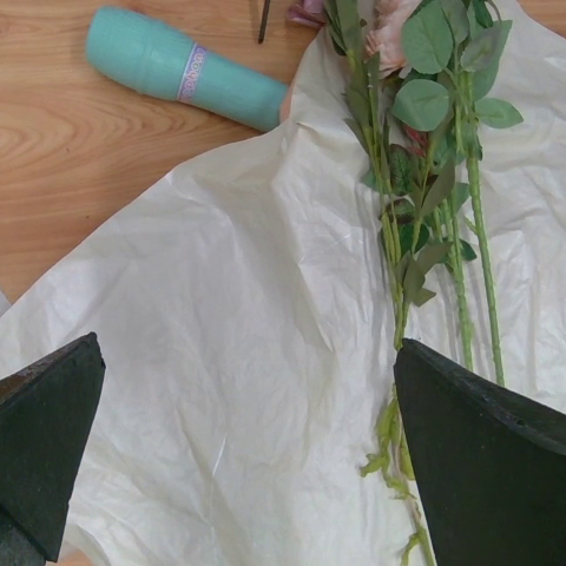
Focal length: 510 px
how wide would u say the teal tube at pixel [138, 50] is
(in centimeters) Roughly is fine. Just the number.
4
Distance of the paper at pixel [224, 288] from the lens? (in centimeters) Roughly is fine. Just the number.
29
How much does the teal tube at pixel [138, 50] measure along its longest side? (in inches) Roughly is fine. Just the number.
5
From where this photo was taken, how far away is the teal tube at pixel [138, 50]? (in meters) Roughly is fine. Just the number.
0.30
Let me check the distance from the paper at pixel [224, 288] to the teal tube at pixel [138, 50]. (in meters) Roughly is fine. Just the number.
0.15
